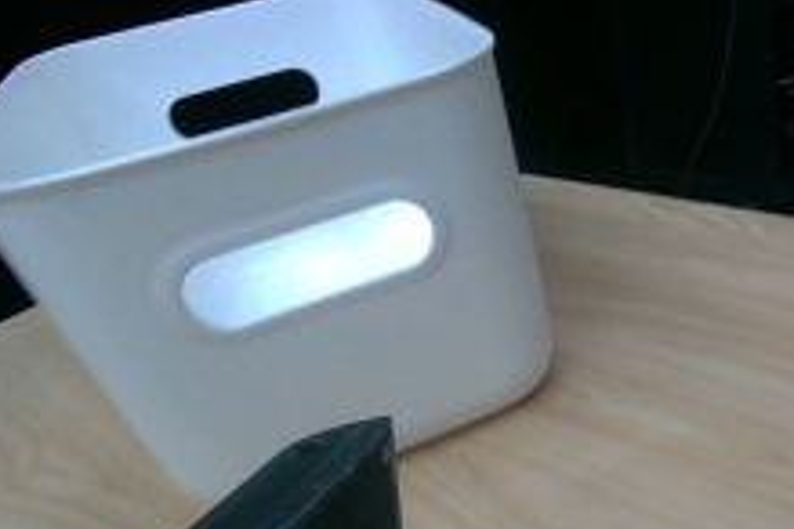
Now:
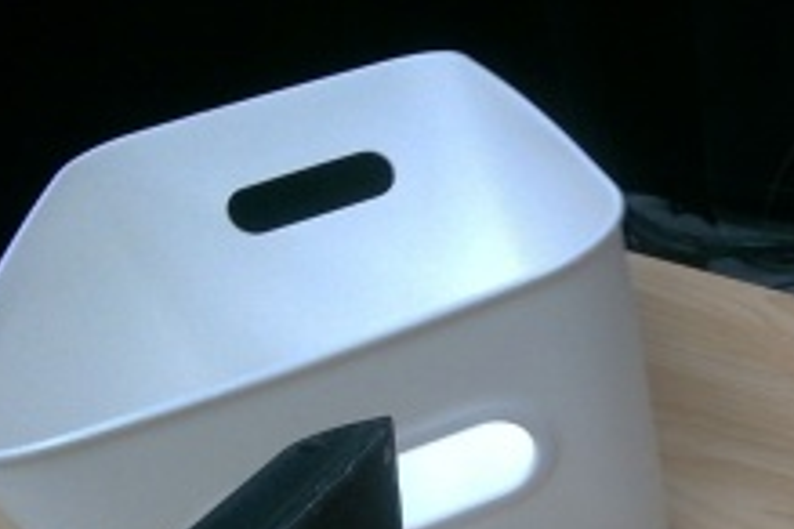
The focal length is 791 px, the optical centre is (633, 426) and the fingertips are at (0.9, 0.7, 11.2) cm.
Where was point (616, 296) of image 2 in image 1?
[486, 105]
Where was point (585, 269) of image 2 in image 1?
[459, 80]
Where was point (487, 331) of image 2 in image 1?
[385, 119]
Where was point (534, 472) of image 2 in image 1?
[433, 252]
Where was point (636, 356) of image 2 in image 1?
[508, 166]
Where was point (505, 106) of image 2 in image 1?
[405, 5]
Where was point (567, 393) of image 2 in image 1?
[453, 183]
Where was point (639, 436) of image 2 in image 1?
[517, 228]
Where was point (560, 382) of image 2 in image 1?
[446, 172]
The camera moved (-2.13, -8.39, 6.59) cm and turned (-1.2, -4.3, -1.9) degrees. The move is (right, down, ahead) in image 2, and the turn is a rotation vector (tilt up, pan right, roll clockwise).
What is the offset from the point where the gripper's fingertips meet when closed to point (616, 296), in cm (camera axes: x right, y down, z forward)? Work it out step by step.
Match in image 1: (486, 105)
Lens distortion: small
Without the rotation = (486, 105) rotated by (1.2, 4.3, 1.9) degrees = (557, 85)
Shift in y = 85 − 296 = -211 px
Pixels from centre = 85 − 426 = -341 px
Depth = (focal length × move down − pixels from centre × move ahead) ÷ shift = (791 × (-8.39) − (-341) × 6.59) ÷ (-211) = (-6636.49 − (-2247.19)) ÷ (-211) = -4389.3 ÷ (-211) = 20.8 cm
Right of the camera = (x − centre x) × depth ÷ focal length = (616 − 633) × 20.8 ÷ 791 = -0.4 cm
Down from the camera = (y − centre y) × depth ÷ focal length = (296 − 426) × 20.8 ÷ 791 = -3.4 cm
Offset = (right, down, depth) − fingertips = (-0.4, -3.4, 20.8) − (0.9, 0.7, 11.2) = (-1.3, -4.1, 9.6) cm
Between the fingers? no
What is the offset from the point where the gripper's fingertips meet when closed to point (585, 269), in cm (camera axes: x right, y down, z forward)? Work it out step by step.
Match in image 1: (459, 80)
Lens distortion: small
Without the rotation = (459, 80) rotated by (1.2, 4.3, 1.9) degrees = (531, 60)
Shift in y = 60 − 269 = -209 px
Pixels from centre = 60 − 426 = -366 px
Depth = (focal length × move down − pixels from centre × move ahead) ÷ shift = (791 × (-8.39) − (-366) × 6.59) ÷ (-209) = (-6636.49 − (-2411.94)) ÷ (-209) = -4224.55 ÷ (-209) = 20.2 cm
Right of the camera = (x − centre x) × depth ÷ focal length = (585 − 633) × 20.2 ÷ 791 = -1.2 cm
Down from the camera = (y − centre y) × depth ÷ focal length = (269 − 426) × 20.2 ÷ 791 = -4.0 cm
Offset = (right, down, depth) − fingertips = (-1.2, -4.0, 20.2) − (0.9, 0.7, 11.2) = (-2.1, -4.7, 9.0) cm
Between the fingers? no
